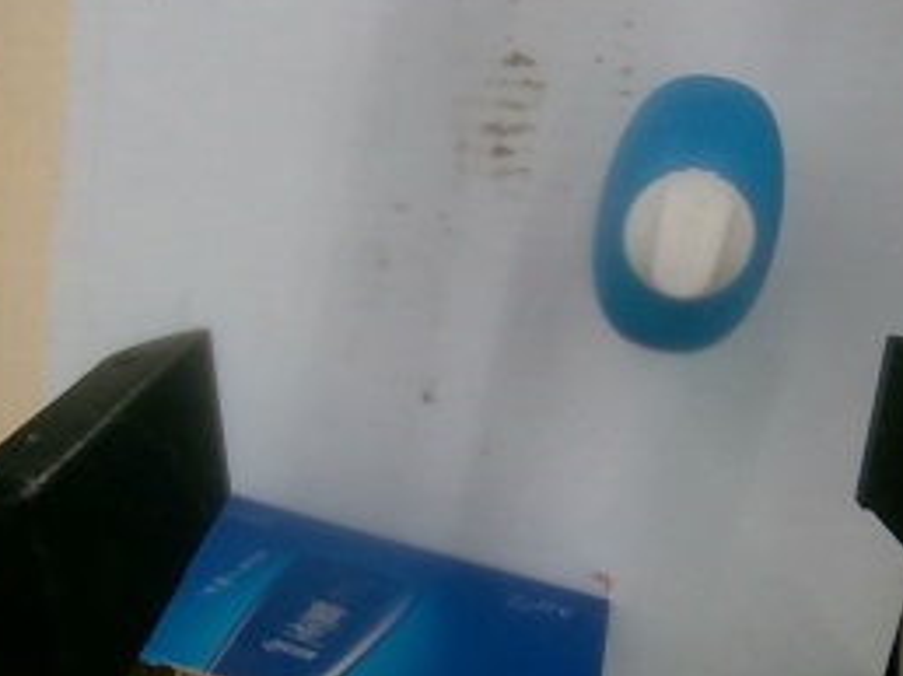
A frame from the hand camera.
Prompt: Which way in the image, up or down, should the robot move the box at [358, 649] to put it at the white cap at [691, 225]?
Response: Up

Prompt: I need the box at [358, 649] at the white cap at [691, 225]. Do I move it left or right in the picture?
Response: Right

Prompt: In comparison to the white cap at [691, 225], how is the box at [358, 649] placed relative to the camera: farther or closer?
Response: Farther

Prompt: Would the white cap at [691, 225] be too wide for fingers opened to 5.8 cm? True or false?
Response: False

